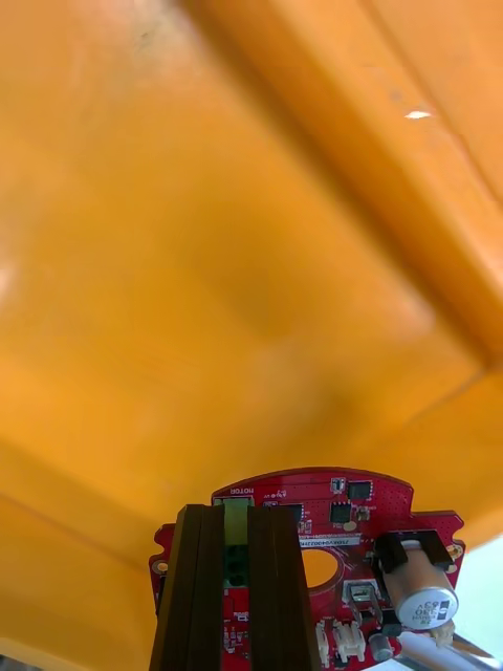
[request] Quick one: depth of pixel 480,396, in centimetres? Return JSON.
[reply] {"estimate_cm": 21.9}
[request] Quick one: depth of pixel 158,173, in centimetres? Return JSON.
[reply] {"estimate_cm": 16.6}
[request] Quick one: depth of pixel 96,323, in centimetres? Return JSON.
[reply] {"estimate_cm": 19.7}
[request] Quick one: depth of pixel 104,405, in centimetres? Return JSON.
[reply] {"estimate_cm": 22.0}
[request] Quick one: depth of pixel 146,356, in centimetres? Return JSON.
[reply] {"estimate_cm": 20.7}
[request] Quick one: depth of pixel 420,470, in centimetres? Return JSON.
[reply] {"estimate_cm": 21.6}
